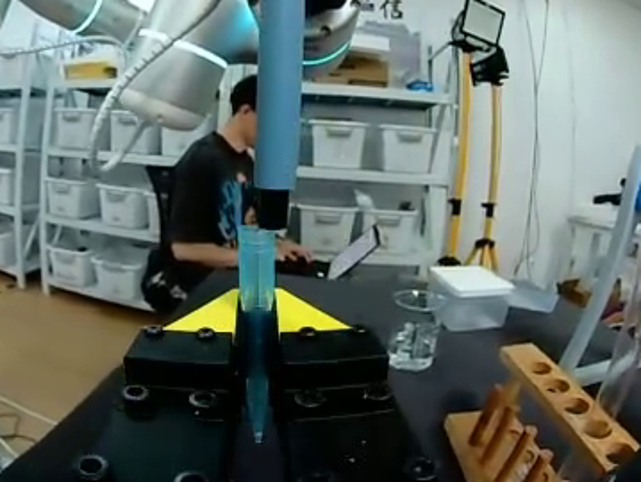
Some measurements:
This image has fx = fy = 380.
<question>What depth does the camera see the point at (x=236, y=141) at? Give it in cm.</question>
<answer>126.9 cm.</answer>
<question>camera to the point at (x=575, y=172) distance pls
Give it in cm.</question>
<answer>240.0 cm.</answer>
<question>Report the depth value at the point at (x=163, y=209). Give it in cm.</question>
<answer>123.0 cm.</answer>
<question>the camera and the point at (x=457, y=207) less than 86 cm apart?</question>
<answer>No.</answer>
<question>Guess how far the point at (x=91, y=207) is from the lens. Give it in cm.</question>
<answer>196.1 cm.</answer>
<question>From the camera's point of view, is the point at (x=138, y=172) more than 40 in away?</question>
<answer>Yes.</answer>
